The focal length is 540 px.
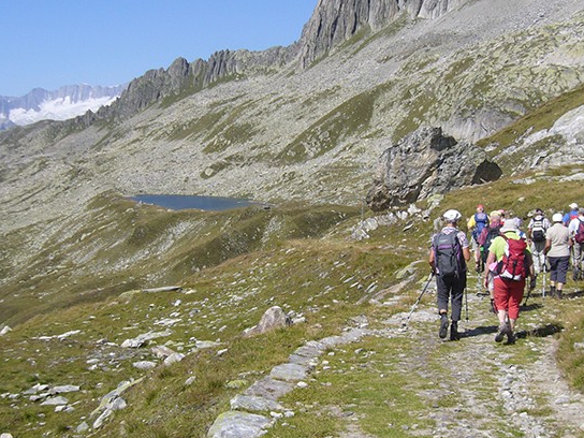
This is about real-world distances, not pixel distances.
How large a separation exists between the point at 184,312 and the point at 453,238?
2254 centimetres

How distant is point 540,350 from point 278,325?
8315 mm

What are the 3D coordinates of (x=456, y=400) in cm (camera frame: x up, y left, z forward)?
(-381, -346, 1126)

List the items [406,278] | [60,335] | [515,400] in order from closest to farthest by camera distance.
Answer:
[515,400] → [406,278] → [60,335]

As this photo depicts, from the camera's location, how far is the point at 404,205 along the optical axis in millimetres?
57621

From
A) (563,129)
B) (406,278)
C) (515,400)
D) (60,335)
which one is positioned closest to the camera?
(515,400)

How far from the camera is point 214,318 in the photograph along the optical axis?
105 ft

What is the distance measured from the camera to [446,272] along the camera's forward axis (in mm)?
15949

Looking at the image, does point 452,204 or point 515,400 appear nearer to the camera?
point 515,400

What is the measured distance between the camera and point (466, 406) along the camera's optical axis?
1096 centimetres

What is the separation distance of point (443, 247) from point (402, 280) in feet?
35.5

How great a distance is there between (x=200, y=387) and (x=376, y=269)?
17.9m

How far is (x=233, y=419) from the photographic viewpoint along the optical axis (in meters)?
10.4

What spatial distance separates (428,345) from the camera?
1606cm

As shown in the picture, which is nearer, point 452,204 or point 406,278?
point 406,278

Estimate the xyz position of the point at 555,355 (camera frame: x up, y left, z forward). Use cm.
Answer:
(-345, -665, 1348)

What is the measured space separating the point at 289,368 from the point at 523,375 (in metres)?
5.63

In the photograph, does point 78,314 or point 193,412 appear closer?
point 193,412

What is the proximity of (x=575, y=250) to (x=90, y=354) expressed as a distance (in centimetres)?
2344

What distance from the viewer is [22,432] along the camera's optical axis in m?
17.4

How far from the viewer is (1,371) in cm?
2446

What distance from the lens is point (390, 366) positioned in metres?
14.0

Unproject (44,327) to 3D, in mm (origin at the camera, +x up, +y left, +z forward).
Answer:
(-8017, 18223, 40111)
